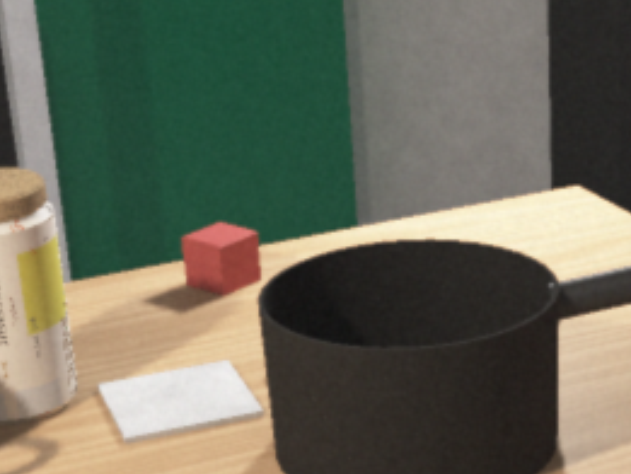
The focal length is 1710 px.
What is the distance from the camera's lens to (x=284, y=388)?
93.2cm

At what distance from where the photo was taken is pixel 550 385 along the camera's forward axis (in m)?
0.937

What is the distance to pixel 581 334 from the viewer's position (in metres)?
1.121

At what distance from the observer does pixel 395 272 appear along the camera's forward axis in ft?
3.418
